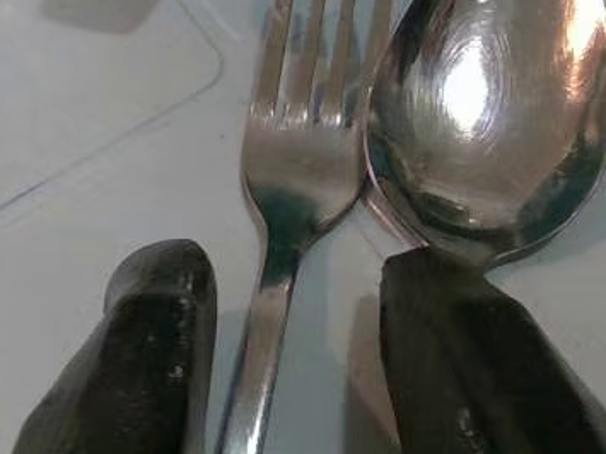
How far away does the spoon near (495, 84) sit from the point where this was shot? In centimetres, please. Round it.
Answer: 12
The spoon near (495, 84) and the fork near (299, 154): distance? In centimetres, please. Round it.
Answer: 4
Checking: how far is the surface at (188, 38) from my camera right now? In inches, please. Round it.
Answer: 6
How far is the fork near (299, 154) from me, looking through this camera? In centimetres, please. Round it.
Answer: 12
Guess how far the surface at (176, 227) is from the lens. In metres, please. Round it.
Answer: 0.12
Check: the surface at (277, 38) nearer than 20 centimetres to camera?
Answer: yes
